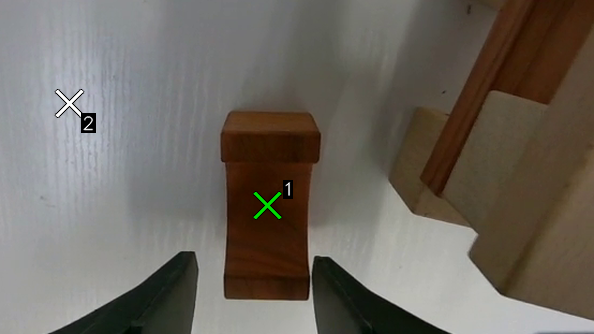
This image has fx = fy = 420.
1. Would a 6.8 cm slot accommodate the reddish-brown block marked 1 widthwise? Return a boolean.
True
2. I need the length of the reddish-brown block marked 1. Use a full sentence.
Judging from the image, the reddish-brown block marked 1 is about 6.4 cm long.
